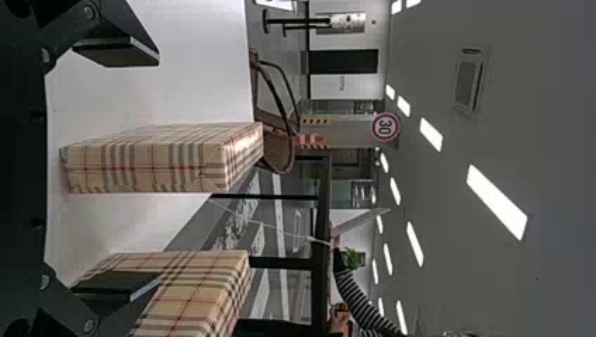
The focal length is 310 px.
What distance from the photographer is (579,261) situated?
6.970ft

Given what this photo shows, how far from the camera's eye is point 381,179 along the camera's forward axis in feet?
35.70

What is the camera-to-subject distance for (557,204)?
2352 millimetres

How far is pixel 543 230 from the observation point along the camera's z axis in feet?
8.22

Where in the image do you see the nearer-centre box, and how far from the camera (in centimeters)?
(148,166), 21.1 centimeters

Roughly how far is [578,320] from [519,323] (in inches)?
30.19

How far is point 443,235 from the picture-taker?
4.82 meters

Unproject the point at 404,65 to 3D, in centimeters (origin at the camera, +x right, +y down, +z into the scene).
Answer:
(258.8, -260.9, 777.5)

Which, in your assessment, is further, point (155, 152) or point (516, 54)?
point (516, 54)

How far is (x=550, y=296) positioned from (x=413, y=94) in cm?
511.8

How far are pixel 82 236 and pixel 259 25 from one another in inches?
178.83

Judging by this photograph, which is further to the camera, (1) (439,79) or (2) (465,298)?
(1) (439,79)

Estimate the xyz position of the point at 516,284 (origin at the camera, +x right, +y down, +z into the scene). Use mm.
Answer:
(2029, 1116, 2872)

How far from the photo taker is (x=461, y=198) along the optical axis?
4.14m

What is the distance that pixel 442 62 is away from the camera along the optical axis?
4.97 m

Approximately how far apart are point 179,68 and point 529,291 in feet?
11.11

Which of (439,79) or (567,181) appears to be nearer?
(567,181)

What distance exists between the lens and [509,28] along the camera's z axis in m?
3.04
